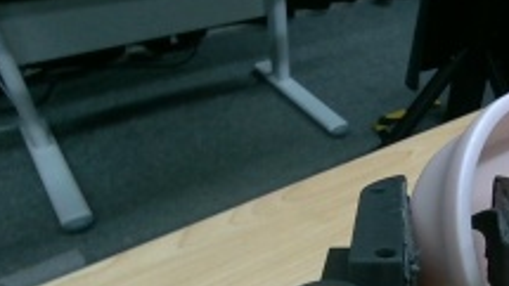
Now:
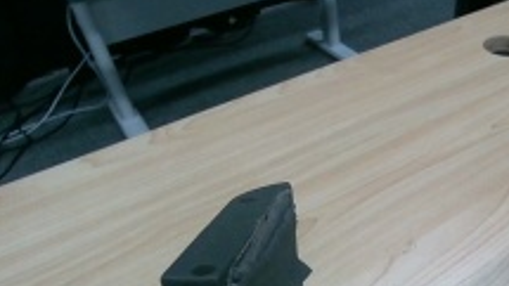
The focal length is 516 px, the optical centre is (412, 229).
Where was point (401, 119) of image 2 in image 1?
out of view
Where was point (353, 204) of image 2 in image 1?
out of view
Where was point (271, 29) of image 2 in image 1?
[216, 54]
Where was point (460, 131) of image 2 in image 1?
out of view
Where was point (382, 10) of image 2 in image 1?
[337, 43]
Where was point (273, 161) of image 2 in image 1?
out of view
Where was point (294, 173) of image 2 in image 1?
out of view
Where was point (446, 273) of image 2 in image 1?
out of view
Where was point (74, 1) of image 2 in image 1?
out of view
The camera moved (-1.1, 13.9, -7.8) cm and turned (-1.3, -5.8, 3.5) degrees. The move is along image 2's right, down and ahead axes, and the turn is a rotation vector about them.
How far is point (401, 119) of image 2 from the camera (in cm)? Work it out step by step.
Same point in image 1: out of view, so can't triangulate
Estimated depth ~ 44.0 cm
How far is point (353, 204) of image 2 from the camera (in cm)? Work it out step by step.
Same point in image 1: out of view, so can't triangulate
Estimated depth ~ 36.3 cm
